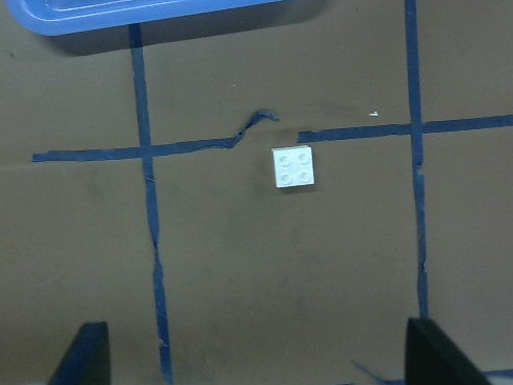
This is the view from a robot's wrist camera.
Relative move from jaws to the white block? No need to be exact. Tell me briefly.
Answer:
5 cm right, 2 cm up and 26 cm forward from the fingertips.
